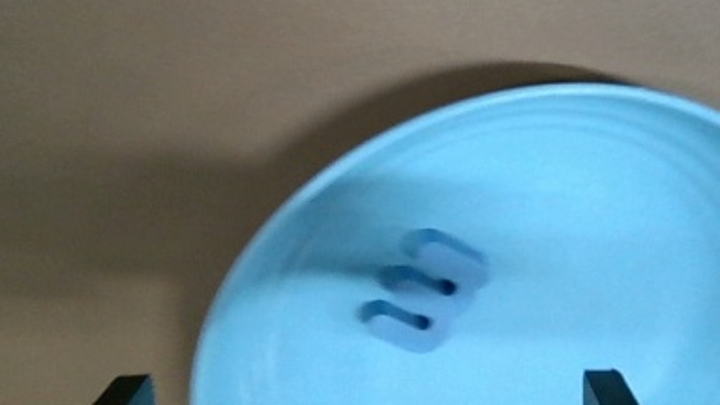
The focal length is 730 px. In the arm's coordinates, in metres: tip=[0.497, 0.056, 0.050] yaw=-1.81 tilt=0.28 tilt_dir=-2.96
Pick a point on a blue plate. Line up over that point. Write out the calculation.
Blue plate: at (638, 285)
Spot straight below the gripper: (358, 258)
Error right in the image ~ 0.089 m
Error up in the image ~ -0.019 m
Image right, in the arm's axes = (cos(yaw), sin(yaw)) = (cos(-1.81), sin(-1.81)) = (-0.237, -0.972)
Image up, in the arm's axes = (-sin(yaw), cos(yaw)) = (0.972, -0.237)
Move = error right * image right + error up * image up = 0.089 * (-0.237, -0.972) + (-0.019) * (0.972, -0.237) = (-0.040, -0.082) m
New position = tip + move = (0.497, 0.056) + (-0.040, -0.082) = (0.457, -0.026) m
Distance to move = sqrt((-0.040)**2 + (-0.082)**2) = 0.091 m
Lined up before moving (within 0.02 m)? 0.091 >= 0.02, so no
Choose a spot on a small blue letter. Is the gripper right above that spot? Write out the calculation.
Small blue letter: at (424, 289)
Spot straight below the gripper: (358, 258)
Error right in the image ~ 0.020 m
Error up in the image ~ -0.009 m
Image right, in the arm's axes = (cos(yaw), sin(yaw)) = (cos(-1.81), sin(-1.81)) = (-0.237, -0.972)
Image up, in the arm's axes = (-sin(yaw), cos(yaw)) = (0.972, -0.237)
Move = error right * image right + error up * image up = 0.020 * (-0.237, -0.972) + (-0.009) * (0.972, -0.237) = (-0.013, -0.017) m
New position = tip + move = (0.497, 0.056) + (-0.013, -0.017) = (0.484, 0.039) m
Distance to move = sqrt((-0.013)**2 + (-0.017)**2) = 0.021 m
Lined up (within 0.02 m)? 0.021 >= 0.02, so no
